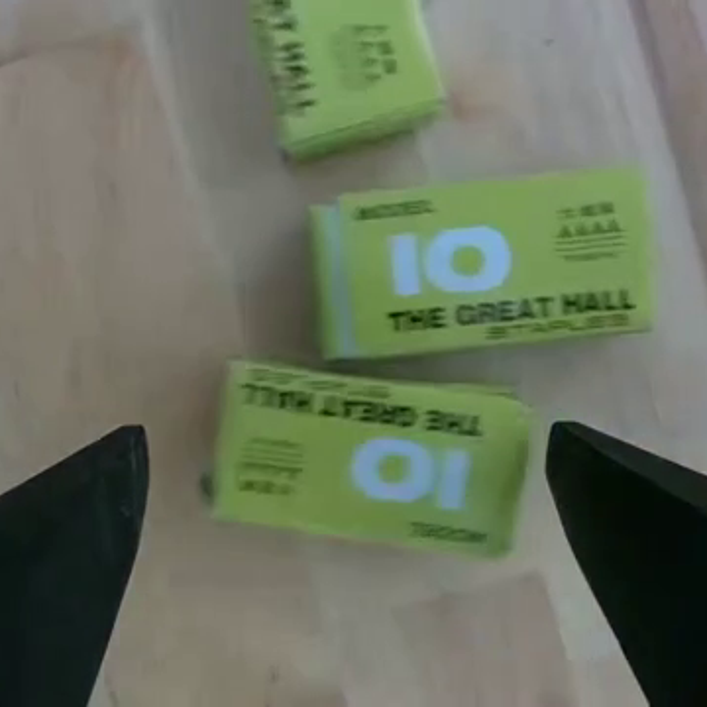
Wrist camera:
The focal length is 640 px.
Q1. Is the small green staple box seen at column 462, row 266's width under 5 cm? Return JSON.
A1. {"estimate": true}

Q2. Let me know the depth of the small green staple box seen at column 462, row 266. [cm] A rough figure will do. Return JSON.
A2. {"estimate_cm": 11}

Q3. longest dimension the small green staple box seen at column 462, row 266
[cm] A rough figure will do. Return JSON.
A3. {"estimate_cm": 5}

